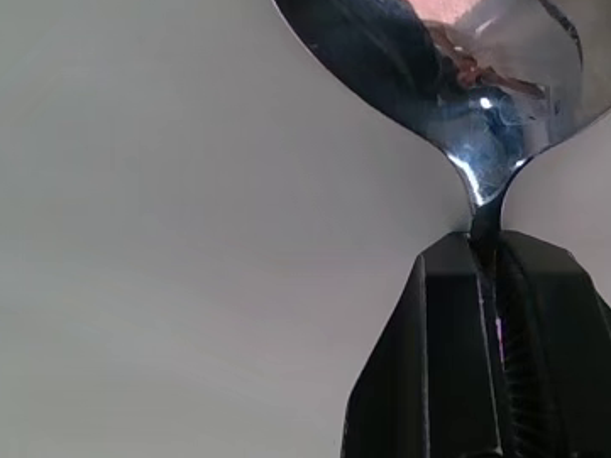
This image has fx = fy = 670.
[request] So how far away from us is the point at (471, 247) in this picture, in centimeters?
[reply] The camera is 8.1 cm from the point at (471, 247).
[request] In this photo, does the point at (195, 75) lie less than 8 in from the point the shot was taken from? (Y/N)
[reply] Y.
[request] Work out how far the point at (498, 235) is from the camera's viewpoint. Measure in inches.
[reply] 3.3 in or so.
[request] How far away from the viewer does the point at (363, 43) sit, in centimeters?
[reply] It's roughly 8.7 cm from the lens.
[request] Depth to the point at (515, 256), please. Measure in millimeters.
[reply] The point at (515, 256) sits about 77 mm away.
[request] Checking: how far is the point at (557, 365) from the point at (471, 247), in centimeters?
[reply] Somewhere around 2.0 cm.
